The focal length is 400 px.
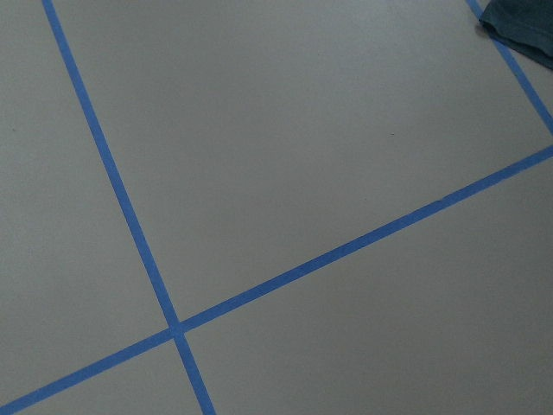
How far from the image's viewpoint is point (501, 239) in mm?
366

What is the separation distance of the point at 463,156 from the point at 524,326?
0.527 feet

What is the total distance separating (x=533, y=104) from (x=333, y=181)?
0.211m

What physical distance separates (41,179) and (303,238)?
258mm

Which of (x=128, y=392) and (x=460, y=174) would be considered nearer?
(x=128, y=392)

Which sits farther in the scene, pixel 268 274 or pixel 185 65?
pixel 185 65

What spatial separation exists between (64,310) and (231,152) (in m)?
0.209

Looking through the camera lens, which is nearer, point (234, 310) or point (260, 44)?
point (234, 310)

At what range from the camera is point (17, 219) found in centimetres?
37.9

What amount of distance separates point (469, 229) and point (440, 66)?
0.542 feet

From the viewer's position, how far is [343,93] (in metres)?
0.397

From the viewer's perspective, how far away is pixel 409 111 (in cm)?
39.2

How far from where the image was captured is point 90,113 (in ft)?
1.307

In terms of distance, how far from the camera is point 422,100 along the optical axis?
0.394 meters

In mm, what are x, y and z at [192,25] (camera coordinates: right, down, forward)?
(-87, -190, 415)

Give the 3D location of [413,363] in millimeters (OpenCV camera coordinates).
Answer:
(118, 133, 346)

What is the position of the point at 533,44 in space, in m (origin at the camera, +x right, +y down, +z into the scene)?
(0.257, -0.166, 0.400)

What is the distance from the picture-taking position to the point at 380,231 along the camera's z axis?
0.370 meters

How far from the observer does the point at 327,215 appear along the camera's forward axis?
0.373 metres

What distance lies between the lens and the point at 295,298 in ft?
1.179

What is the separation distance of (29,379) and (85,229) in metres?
0.138
